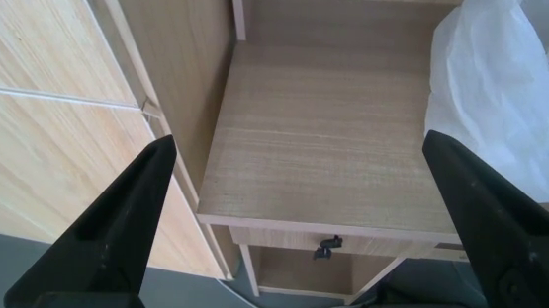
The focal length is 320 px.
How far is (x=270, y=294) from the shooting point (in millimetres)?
996

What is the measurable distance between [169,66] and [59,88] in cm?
11.1

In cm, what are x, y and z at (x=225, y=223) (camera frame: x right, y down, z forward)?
(-6.0, 8.6, 40.0)

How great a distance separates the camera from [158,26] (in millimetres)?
322

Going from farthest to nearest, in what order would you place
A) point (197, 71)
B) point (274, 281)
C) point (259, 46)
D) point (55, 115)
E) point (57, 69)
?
point (274, 281), point (259, 46), point (197, 71), point (55, 115), point (57, 69)

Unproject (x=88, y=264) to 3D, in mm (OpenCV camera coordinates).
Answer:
(-43, 26, 75)

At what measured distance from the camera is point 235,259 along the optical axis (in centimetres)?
95.7

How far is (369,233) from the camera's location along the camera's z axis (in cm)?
38.9

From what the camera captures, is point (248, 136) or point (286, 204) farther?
point (248, 136)

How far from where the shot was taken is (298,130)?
0.455m

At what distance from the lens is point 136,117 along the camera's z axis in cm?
34.3

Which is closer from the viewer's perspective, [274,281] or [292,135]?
[292,135]

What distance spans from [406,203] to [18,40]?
1.410 ft

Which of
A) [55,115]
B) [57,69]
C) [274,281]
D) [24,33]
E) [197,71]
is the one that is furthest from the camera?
[274,281]

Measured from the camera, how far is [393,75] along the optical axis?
52.3cm

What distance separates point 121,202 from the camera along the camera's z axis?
0.097m

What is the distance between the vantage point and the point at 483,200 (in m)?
0.095

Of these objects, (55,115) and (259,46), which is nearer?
(55,115)

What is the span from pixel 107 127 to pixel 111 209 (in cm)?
31.1

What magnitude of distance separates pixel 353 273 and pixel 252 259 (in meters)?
0.355

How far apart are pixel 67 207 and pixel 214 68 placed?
404 millimetres

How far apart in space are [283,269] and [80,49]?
2.614 ft

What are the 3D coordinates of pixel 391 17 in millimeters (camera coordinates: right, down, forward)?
(220, -257, 615)
